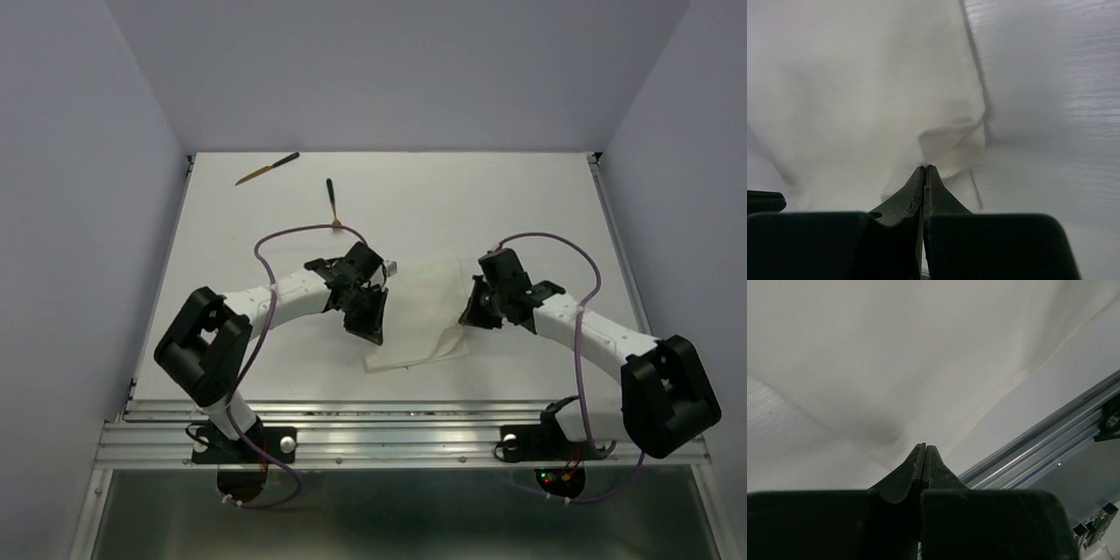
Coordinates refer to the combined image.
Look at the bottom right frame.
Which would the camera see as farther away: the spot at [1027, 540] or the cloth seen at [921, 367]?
the cloth seen at [921, 367]

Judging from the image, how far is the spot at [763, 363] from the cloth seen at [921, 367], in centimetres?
9.0 centimetres

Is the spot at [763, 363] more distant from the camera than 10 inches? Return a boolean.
false

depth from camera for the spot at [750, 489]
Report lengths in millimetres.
154 millimetres

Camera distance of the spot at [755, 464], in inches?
5.7 inches

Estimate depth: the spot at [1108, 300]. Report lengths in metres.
0.200 metres

